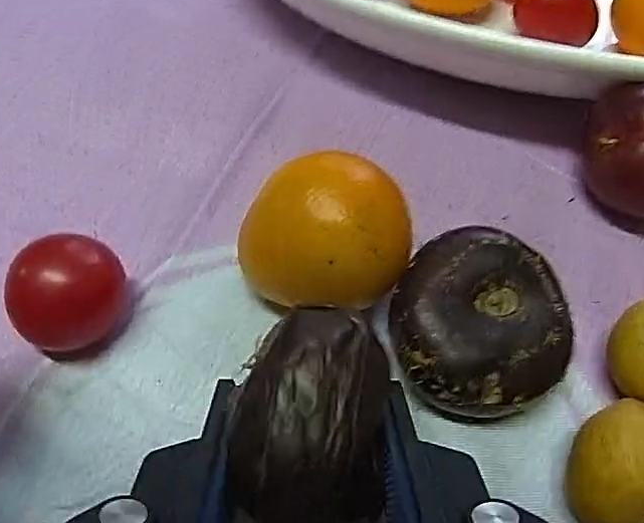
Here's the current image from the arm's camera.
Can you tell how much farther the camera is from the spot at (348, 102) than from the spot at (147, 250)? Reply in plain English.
Seen from the camera, the spot at (348, 102) lies further off than the spot at (147, 250) by about 3.5cm.
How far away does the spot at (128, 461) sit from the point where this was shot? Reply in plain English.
The scene depth at the spot at (128, 461) is 12.7cm.
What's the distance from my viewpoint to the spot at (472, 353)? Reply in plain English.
From the lens, the spot at (472, 353) is about 12.2cm away.
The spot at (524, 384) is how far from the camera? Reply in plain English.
Looking through the camera, the spot at (524, 384) is about 12.2cm away.
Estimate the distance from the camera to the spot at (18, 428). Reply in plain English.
The distance between the lens and the spot at (18, 428) is 13.1cm.
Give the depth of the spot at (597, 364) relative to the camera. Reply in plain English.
The distance between the lens and the spot at (597, 364) is 13.9cm.
